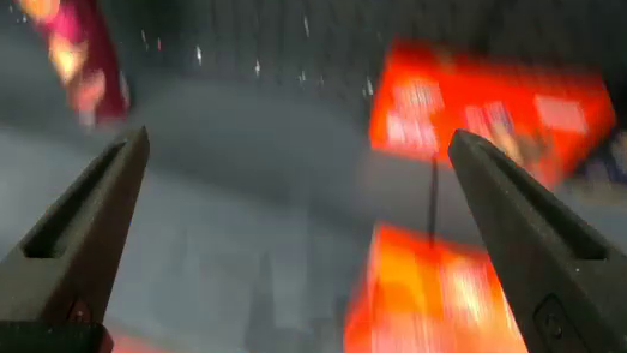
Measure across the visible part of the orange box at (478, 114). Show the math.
Actual span ≈ 20.7 cm
Endpoints: (376, 98), (606, 135)
Span in pixels = √((606 − 376)² + (135 − 98)²) = 233 px
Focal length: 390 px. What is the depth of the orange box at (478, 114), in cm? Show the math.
Depth = focal length × actual span / span in pixels = 390 × 20.7 / 233 = 34.6 cm
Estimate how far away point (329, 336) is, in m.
0.290
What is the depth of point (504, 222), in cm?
9.4
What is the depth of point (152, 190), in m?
0.373
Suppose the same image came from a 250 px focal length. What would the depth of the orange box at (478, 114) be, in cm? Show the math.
Depth = focal length × actual span / span in pixels = 250 × 20.7 / 233 = 22.2 cm
